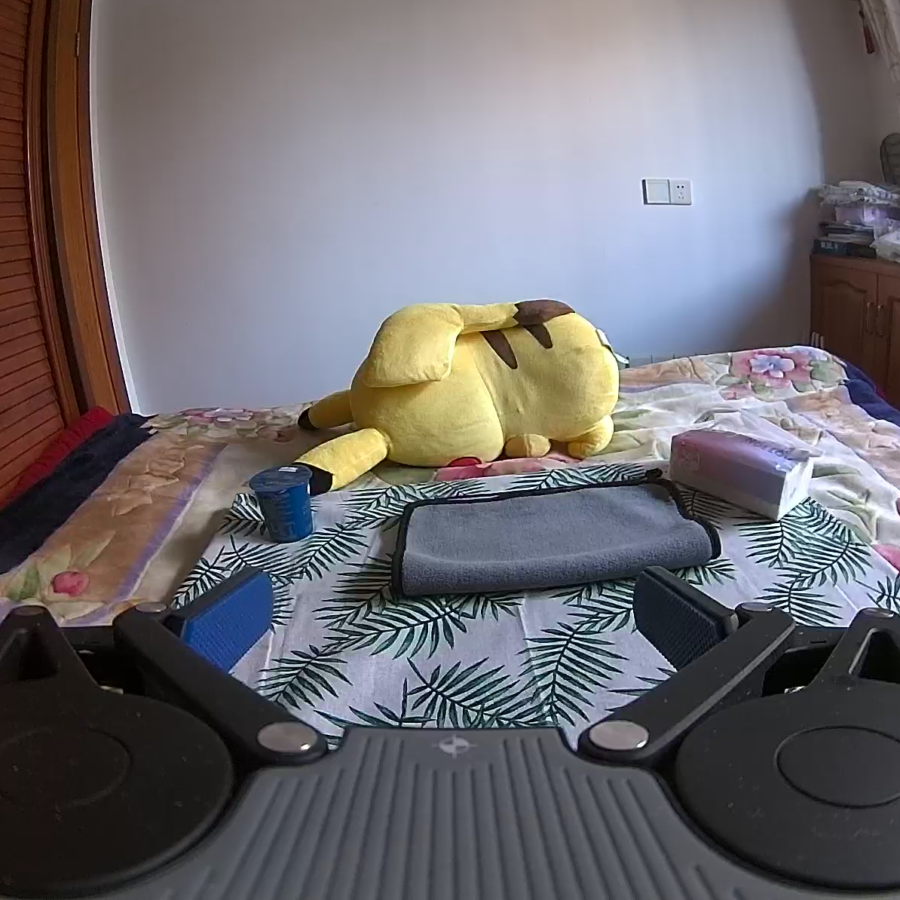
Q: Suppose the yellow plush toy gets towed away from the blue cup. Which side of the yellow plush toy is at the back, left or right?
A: left
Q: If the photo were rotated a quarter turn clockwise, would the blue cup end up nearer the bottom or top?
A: top
